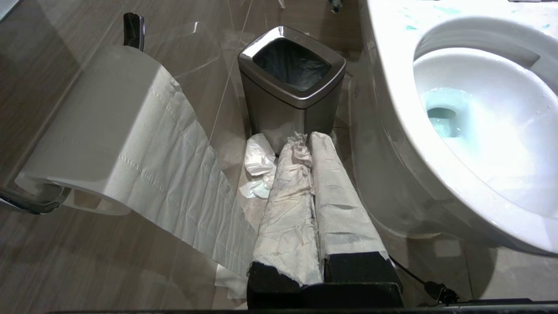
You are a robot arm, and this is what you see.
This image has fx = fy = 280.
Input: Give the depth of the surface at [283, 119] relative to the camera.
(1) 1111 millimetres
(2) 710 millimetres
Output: (2)
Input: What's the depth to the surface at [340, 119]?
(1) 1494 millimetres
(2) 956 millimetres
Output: (2)
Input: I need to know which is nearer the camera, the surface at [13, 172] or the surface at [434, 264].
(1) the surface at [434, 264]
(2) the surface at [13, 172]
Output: (2)
